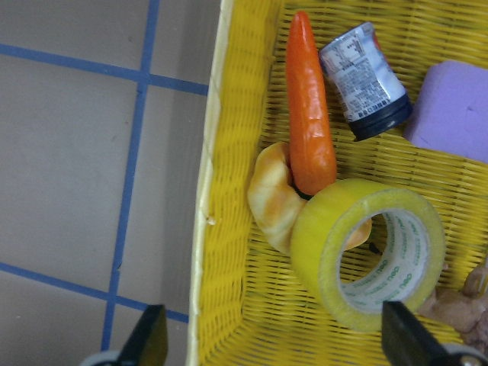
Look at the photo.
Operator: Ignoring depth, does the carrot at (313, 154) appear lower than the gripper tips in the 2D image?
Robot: no
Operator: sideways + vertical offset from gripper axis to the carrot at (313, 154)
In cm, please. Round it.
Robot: right by 4, then up by 7
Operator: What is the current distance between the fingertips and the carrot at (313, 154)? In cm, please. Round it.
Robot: 15
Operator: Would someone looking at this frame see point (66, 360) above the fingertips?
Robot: no
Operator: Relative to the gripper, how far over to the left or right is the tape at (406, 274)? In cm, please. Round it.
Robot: right by 12
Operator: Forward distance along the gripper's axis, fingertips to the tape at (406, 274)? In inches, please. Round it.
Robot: 5
